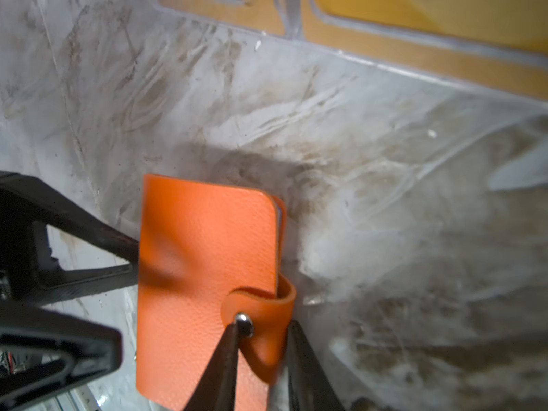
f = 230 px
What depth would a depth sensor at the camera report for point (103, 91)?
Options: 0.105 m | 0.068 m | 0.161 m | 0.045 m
0.161 m
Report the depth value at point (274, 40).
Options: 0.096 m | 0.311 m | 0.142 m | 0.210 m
0.096 m
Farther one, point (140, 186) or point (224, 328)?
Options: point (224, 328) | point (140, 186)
point (140, 186)
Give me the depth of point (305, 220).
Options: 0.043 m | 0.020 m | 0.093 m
0.093 m
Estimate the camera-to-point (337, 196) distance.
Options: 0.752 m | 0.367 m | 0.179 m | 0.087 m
0.087 m
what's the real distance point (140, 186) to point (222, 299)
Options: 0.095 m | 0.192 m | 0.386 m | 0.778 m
0.095 m
